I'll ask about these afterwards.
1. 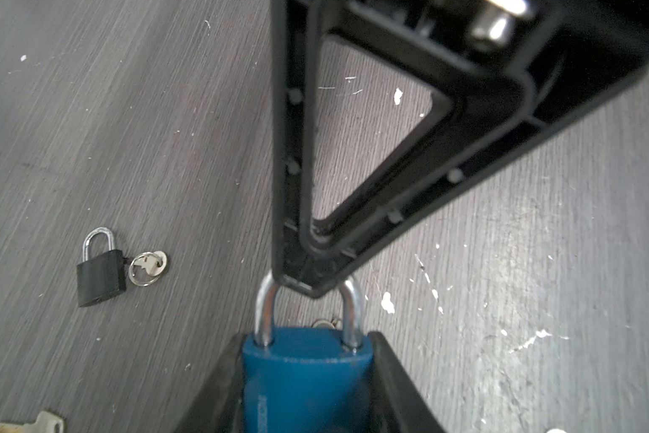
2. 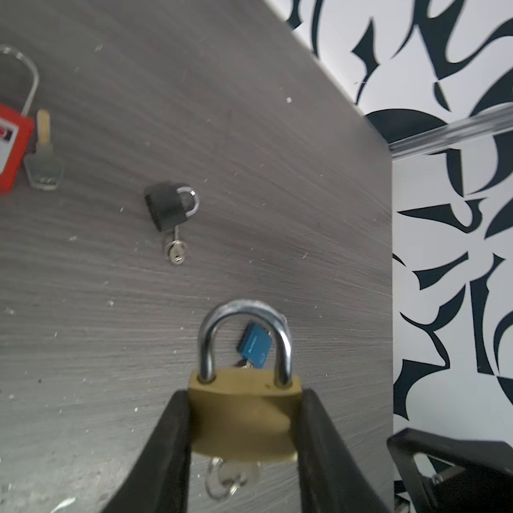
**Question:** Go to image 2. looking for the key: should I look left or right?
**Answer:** left

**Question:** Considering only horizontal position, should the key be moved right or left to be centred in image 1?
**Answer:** right

